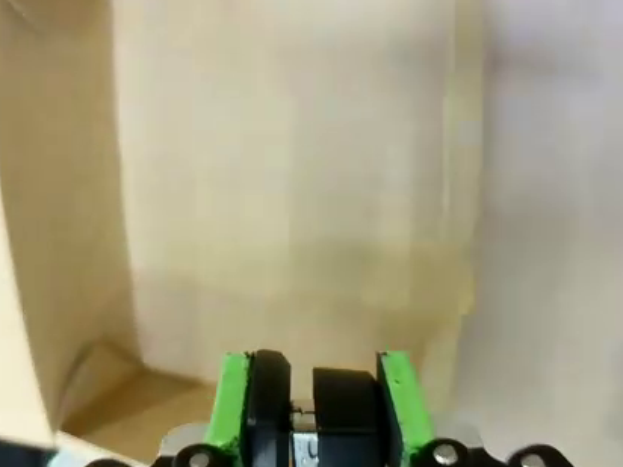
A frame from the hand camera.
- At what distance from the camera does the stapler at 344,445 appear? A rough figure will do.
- 5 in
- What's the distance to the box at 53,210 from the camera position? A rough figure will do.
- 10 in
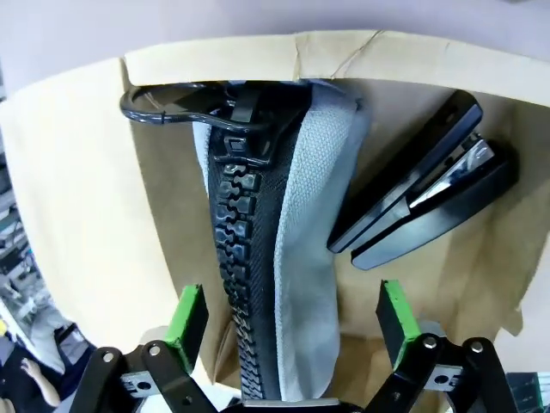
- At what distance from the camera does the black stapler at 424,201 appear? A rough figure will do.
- 6 in
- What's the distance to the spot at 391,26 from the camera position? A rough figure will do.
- 5 in
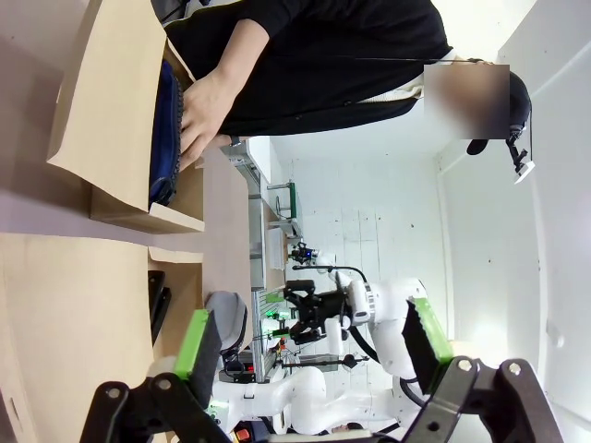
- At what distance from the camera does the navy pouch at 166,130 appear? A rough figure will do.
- 15 in
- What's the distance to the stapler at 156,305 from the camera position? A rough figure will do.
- 18 in
